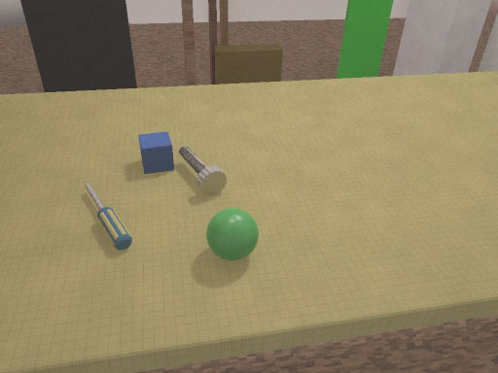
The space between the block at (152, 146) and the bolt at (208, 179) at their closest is 1.1 cm.
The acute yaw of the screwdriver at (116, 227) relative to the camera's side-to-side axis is 56°.
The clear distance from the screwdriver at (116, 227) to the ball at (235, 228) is 8.6 cm.
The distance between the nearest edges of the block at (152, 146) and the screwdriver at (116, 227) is 7.5 cm.
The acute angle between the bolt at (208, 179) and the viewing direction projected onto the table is 32°.
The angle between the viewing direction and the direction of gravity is 55°.
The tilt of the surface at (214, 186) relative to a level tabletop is 90°.
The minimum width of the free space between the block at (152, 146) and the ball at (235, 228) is 16.1 cm.
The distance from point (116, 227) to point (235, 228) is 14.2 cm.
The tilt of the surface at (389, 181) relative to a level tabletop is 0°.
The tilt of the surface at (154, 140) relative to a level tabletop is 0°.
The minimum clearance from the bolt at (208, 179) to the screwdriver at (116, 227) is 10.7 cm.
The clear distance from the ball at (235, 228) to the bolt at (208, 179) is 8.0 cm.
